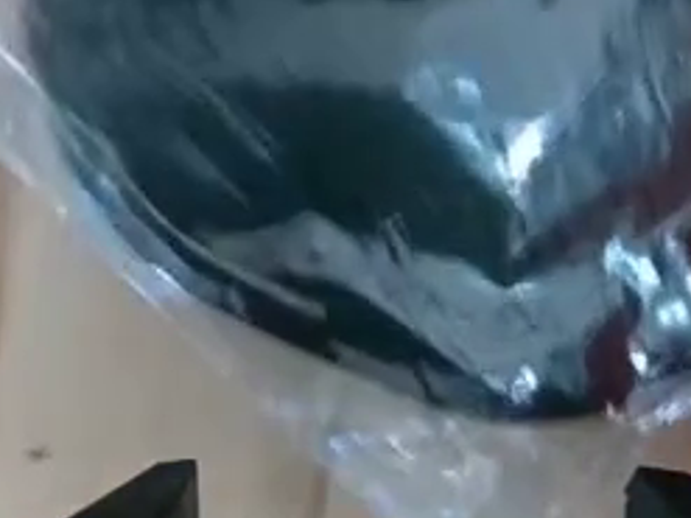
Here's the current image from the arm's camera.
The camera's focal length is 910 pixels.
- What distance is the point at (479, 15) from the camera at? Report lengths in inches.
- 4 inches
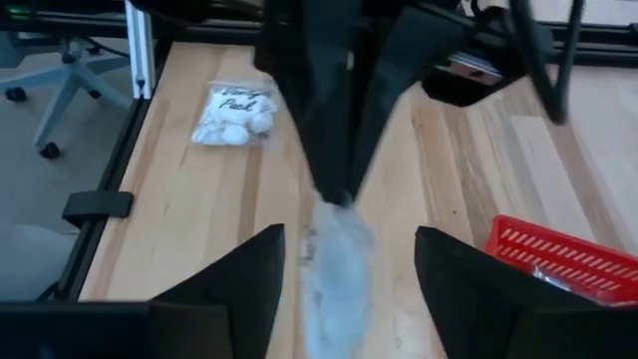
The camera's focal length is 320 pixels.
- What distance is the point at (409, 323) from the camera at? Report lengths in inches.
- 11 inches
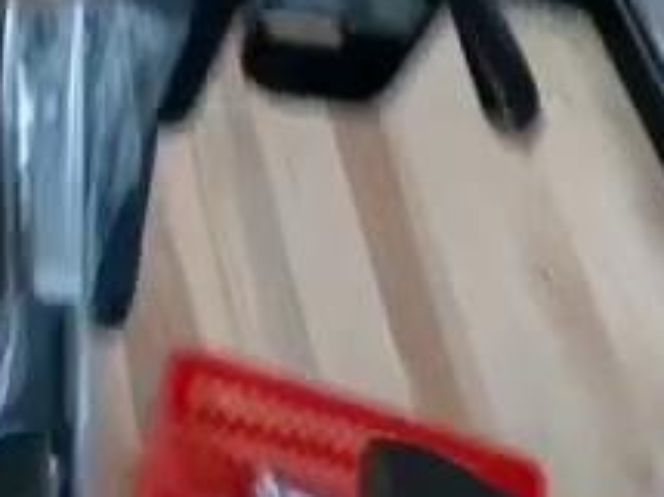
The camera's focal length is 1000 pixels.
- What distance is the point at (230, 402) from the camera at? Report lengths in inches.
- 14 inches
